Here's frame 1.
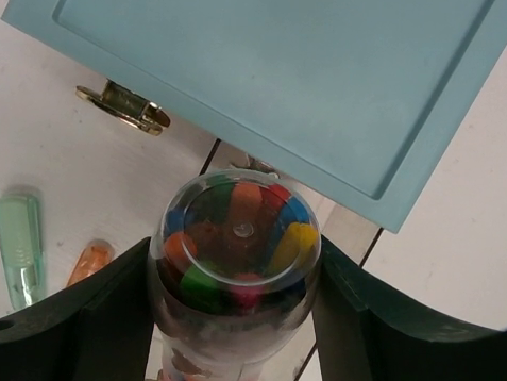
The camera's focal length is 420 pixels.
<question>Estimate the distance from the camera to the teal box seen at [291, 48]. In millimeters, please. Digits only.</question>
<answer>153</answer>
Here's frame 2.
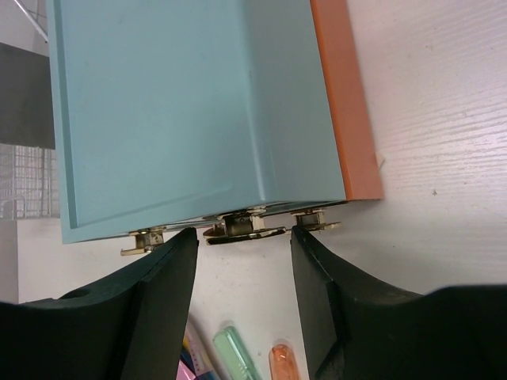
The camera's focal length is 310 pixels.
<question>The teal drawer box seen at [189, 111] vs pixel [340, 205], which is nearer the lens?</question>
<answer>teal drawer box seen at [189, 111]</answer>
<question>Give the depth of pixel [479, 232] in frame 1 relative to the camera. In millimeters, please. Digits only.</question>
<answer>335</answer>
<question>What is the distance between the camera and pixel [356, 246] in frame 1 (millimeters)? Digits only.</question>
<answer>324</answer>
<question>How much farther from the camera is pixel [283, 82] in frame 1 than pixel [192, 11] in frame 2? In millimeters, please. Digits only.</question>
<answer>25</answer>
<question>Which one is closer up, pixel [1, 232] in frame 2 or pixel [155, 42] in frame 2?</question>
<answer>pixel [155, 42] in frame 2</answer>
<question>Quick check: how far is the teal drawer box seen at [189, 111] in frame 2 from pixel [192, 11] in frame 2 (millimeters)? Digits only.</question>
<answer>42</answer>
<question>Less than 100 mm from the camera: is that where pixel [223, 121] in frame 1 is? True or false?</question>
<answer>false</answer>
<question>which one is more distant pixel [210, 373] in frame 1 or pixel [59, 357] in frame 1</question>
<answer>pixel [210, 373] in frame 1</answer>
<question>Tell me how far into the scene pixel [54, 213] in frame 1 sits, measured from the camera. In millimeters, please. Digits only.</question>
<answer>292</answer>
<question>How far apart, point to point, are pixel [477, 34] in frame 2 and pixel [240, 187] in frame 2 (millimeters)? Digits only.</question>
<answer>188</answer>
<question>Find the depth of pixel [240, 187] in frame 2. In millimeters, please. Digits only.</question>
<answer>109</answer>
